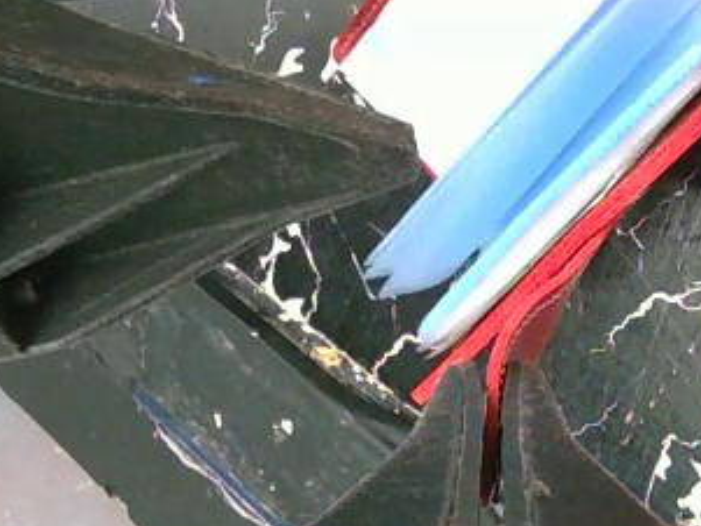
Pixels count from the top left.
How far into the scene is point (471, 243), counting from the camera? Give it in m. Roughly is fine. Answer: 0.19 meters
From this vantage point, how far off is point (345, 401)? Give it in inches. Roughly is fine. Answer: 13 inches
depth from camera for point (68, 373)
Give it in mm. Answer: 419 millimeters
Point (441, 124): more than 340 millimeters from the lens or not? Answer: no
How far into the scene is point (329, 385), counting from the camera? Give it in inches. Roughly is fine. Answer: 13 inches
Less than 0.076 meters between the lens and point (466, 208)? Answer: no
